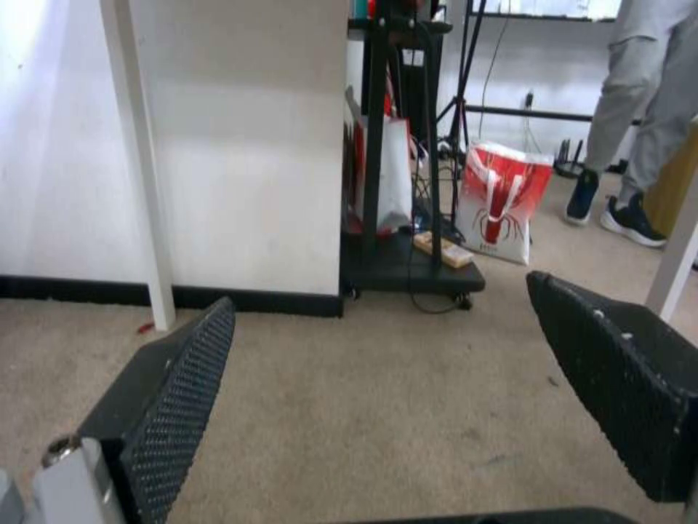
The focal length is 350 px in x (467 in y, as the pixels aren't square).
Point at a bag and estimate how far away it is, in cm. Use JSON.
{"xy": [505, 180], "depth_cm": 124.3}
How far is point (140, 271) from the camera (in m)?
0.907
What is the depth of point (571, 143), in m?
2.814
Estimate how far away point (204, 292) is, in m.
0.915
